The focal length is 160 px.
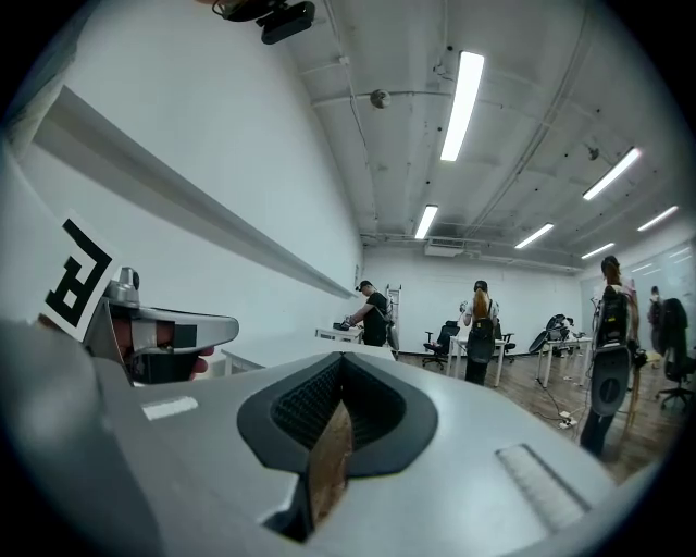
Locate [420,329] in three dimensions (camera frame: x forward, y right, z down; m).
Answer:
(4.074, 1.993, 1.419)

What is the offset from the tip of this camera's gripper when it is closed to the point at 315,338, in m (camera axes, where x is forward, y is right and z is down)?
(1.456, -0.293, 0.571)

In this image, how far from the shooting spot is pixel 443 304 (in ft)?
13.469

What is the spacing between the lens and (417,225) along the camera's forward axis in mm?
3890

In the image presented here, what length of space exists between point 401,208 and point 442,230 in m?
1.480

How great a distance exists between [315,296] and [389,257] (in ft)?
10.529

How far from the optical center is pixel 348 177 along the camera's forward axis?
101.10 inches

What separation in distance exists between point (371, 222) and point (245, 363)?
3786 millimetres

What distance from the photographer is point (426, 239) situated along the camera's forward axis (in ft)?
13.960

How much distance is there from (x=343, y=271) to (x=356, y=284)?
1310 millimetres

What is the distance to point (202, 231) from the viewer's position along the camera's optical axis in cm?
69.2

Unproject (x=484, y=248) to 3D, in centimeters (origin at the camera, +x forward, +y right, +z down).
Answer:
(380.3, 391.3, -78.4)

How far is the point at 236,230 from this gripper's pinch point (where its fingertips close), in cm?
112.2

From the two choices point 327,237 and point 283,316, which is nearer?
point 283,316

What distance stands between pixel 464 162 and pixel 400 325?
12.744 feet

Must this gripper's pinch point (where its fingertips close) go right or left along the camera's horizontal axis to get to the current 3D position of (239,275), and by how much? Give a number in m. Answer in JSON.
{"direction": "left", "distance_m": 0.688}

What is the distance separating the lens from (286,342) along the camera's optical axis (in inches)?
48.68

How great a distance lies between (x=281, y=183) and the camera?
3.604 ft

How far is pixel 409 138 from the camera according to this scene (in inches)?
70.06

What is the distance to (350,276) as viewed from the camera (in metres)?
3.458

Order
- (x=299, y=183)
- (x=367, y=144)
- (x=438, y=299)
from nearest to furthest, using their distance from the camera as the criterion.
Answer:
(x=299, y=183)
(x=367, y=144)
(x=438, y=299)

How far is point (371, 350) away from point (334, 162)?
2.547 metres

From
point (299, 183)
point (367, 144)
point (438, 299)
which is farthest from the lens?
point (438, 299)

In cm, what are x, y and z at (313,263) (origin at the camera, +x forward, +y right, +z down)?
(171.7, -34.3, -13.2)

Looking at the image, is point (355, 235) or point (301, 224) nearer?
point (301, 224)

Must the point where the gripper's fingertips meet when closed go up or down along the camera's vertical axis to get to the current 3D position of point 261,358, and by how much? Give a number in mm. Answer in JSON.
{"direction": "down", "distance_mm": 397}

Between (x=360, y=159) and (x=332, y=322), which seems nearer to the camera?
(x=360, y=159)
